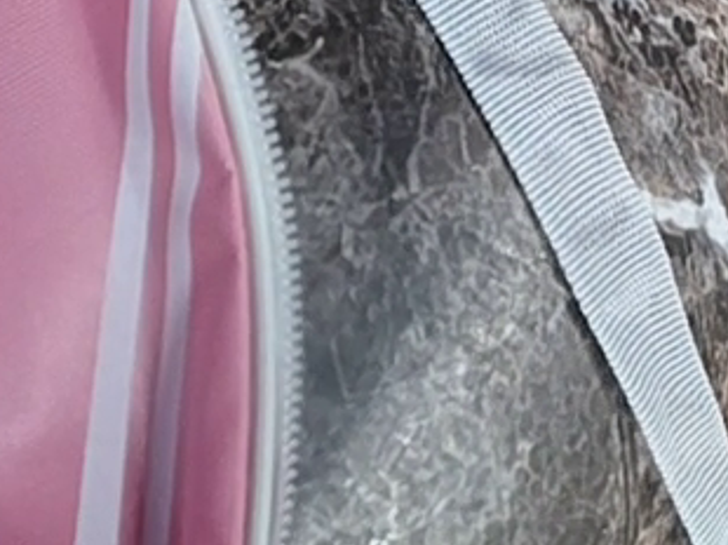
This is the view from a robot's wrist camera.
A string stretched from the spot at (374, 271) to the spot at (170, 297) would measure 2.7 centimetres.
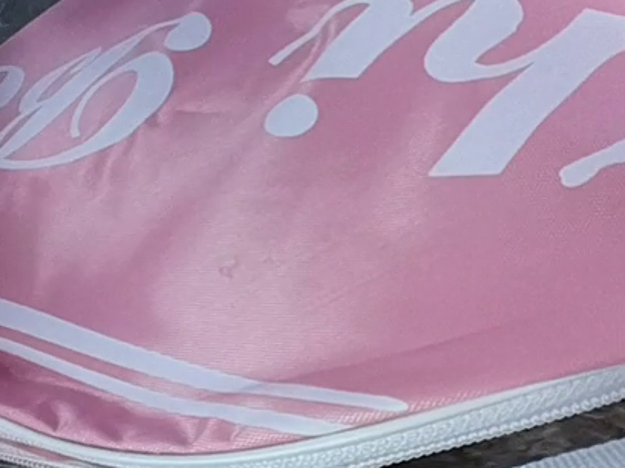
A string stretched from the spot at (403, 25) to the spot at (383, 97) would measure 2.1 centimetres.
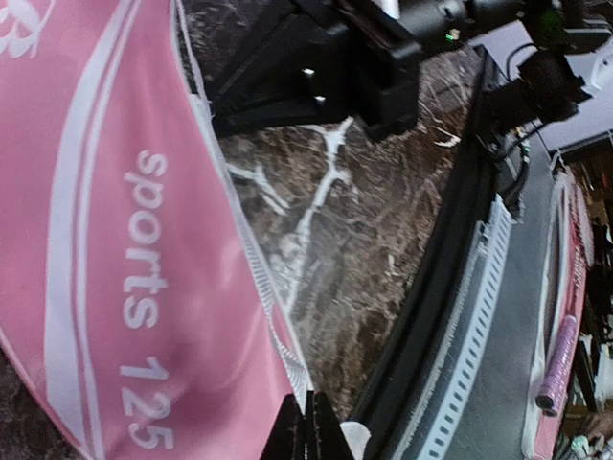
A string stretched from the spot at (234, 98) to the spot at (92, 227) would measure 8.8 centimetres.
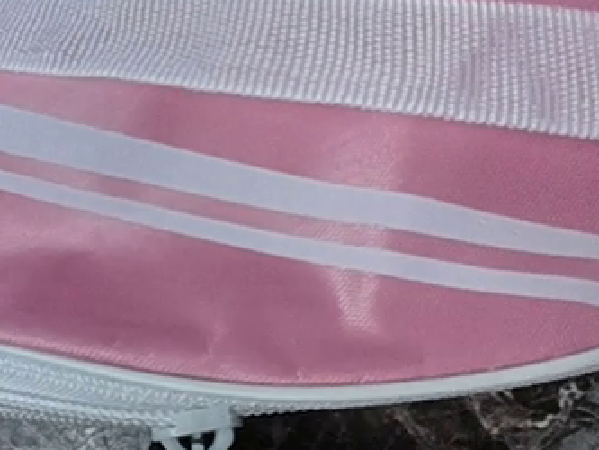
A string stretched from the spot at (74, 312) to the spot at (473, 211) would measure 6.2 centimetres.
